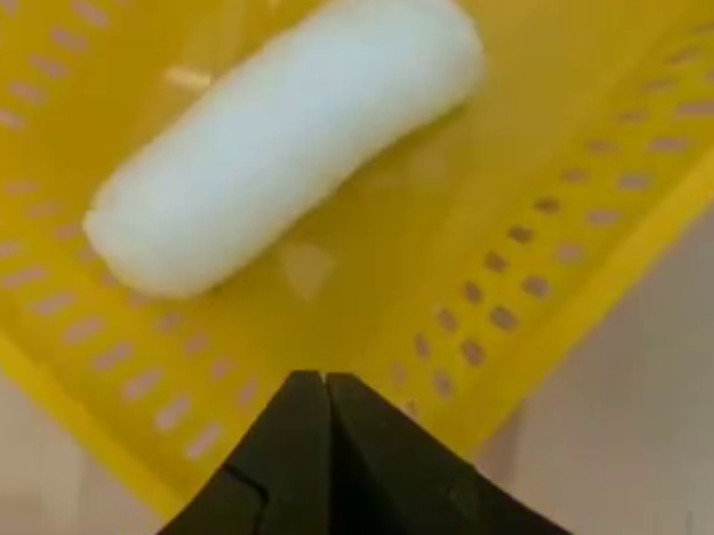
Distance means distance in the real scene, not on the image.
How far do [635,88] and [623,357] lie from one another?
2.13 inches

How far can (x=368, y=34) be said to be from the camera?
0.140 m

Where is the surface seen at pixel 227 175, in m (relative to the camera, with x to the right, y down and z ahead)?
(-0.024, -0.017, 0.137)

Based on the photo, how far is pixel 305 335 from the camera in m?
0.164

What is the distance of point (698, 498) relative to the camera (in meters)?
0.166

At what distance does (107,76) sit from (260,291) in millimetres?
57

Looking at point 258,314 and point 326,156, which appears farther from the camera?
point 258,314

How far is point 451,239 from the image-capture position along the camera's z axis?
6.39 inches

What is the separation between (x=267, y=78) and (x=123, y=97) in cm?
4.1

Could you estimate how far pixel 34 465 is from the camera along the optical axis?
0.174m

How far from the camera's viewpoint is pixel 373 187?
0.534ft

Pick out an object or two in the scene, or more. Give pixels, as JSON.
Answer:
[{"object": "yellow slotted basket", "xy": [217, 102]}]

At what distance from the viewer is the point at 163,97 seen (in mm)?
162

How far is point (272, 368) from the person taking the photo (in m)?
0.163

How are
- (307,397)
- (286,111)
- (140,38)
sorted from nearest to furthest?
(307,397)
(286,111)
(140,38)

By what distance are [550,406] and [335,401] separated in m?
0.086

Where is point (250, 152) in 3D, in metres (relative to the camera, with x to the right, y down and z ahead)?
(-0.020, -0.021, 0.137)

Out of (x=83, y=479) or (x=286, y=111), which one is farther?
(x=83, y=479)
